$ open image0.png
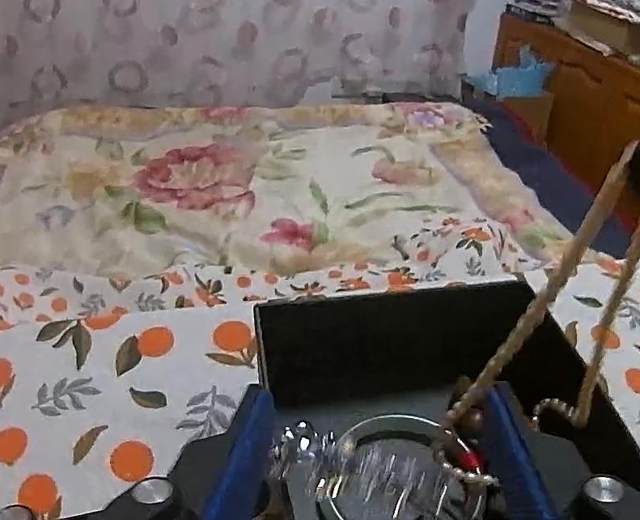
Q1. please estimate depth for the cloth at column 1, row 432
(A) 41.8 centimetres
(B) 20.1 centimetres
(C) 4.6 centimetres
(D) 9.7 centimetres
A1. B

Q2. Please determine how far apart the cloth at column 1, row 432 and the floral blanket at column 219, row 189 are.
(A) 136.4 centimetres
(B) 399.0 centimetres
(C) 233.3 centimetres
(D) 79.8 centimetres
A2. D

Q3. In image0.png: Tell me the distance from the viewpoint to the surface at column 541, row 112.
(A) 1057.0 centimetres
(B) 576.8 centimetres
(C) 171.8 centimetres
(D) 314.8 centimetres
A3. C

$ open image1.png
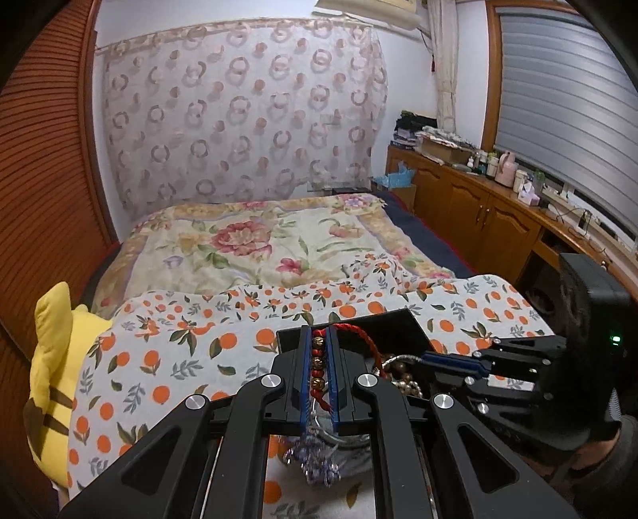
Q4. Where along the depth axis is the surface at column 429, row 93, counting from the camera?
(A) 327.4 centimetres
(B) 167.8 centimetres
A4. B

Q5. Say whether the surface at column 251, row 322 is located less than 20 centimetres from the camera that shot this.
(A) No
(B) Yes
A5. A

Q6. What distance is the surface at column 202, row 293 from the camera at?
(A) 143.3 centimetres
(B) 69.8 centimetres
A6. B

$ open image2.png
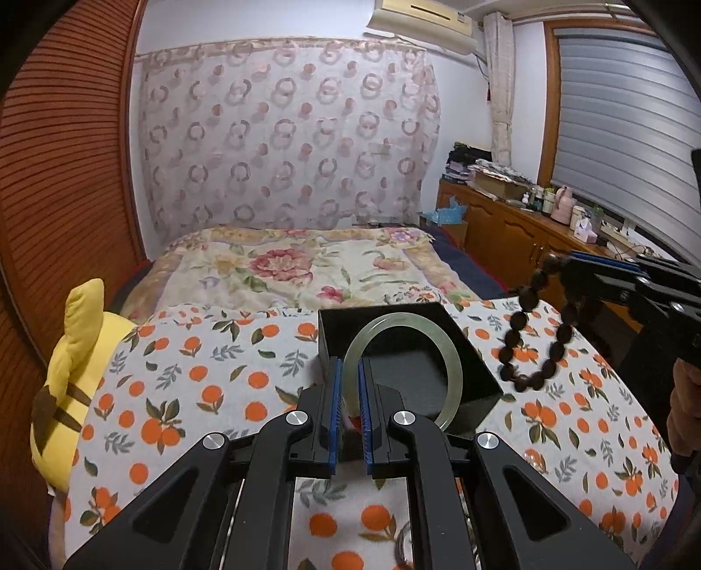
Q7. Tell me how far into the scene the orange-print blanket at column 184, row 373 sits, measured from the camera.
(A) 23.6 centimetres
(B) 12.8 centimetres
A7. A

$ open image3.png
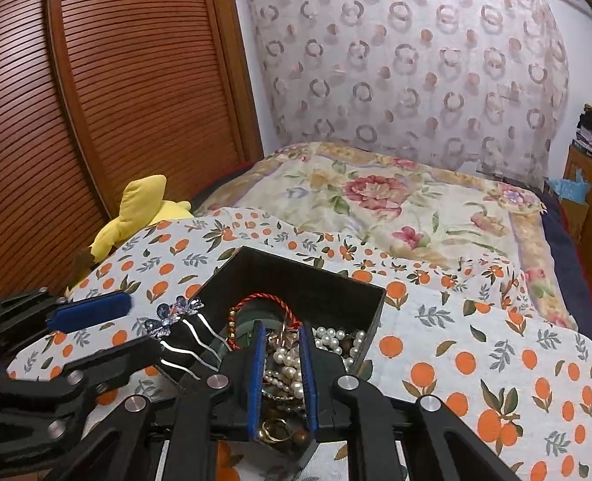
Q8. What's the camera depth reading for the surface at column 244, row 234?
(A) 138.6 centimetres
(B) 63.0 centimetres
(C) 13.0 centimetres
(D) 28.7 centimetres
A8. B

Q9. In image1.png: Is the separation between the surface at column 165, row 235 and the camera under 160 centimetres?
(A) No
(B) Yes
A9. B

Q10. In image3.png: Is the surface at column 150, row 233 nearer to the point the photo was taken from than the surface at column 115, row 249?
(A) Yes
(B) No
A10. A

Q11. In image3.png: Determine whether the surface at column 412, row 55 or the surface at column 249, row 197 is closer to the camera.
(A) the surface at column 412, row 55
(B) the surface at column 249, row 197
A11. B

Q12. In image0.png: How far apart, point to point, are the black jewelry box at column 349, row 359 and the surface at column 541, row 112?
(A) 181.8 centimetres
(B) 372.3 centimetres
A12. A

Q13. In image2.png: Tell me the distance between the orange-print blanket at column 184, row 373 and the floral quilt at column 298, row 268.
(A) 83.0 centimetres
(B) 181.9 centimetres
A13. A

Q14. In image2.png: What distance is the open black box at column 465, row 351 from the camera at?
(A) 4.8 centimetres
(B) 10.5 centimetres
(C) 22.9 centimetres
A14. C

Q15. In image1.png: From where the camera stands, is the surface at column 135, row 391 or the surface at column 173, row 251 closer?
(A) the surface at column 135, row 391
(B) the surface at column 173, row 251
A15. A

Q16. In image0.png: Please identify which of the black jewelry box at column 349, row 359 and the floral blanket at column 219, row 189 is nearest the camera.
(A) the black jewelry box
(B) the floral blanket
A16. A

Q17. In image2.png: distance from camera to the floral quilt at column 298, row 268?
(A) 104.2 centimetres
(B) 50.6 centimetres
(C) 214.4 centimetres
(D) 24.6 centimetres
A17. A

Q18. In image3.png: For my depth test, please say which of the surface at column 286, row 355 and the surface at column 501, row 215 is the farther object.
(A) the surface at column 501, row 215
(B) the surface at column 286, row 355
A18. A

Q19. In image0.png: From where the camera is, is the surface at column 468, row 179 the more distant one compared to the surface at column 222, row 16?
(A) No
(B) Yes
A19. A

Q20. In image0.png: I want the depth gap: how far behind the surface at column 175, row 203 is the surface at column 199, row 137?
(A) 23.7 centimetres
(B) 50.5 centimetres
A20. A

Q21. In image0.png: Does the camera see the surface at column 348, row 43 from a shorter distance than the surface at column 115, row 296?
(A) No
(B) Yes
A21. A

